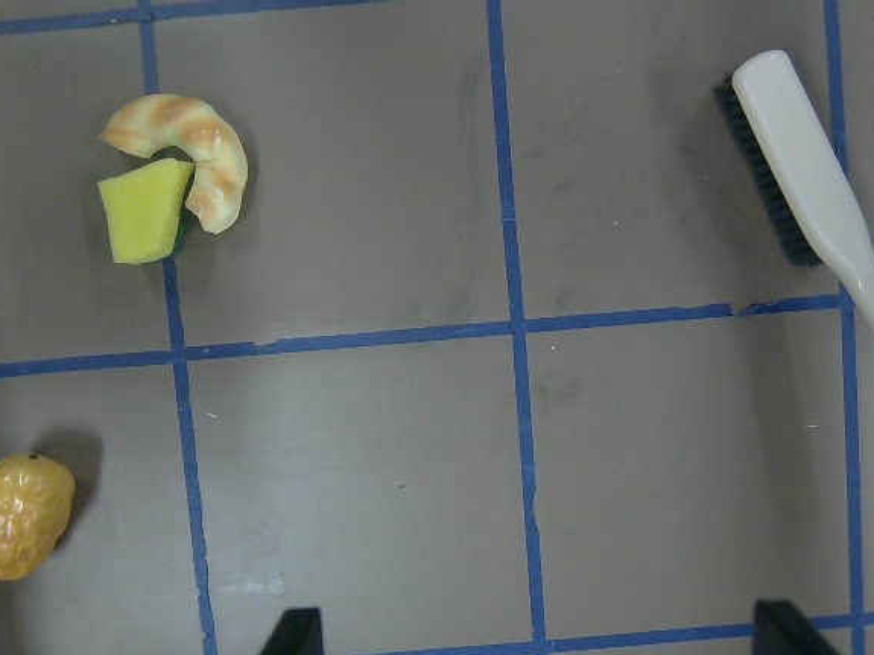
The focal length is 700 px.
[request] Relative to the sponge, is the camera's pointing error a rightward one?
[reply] Yes.
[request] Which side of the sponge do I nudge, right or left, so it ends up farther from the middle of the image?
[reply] Right.
